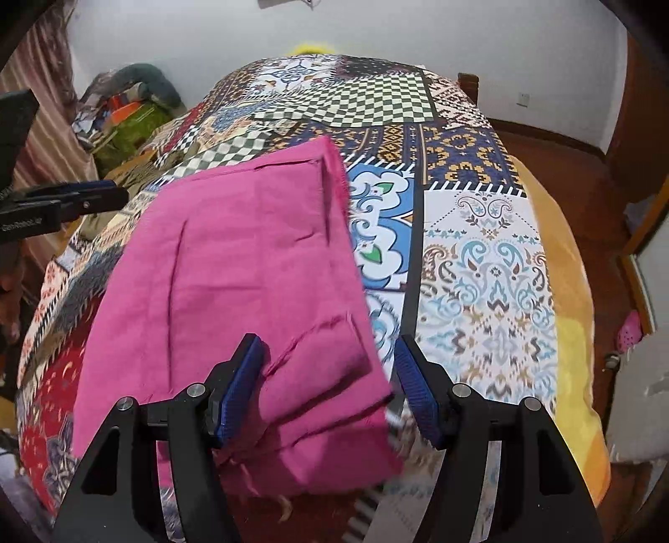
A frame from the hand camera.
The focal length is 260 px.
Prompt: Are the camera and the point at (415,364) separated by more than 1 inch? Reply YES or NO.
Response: YES.

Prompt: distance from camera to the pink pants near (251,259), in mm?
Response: 146 millimetres.

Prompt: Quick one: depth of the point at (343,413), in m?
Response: 0.100 metres.

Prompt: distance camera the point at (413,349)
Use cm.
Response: 9.5 centimetres.

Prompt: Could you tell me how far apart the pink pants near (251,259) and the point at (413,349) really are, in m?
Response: 0.101 metres.

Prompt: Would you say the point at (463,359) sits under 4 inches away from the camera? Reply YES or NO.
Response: NO.

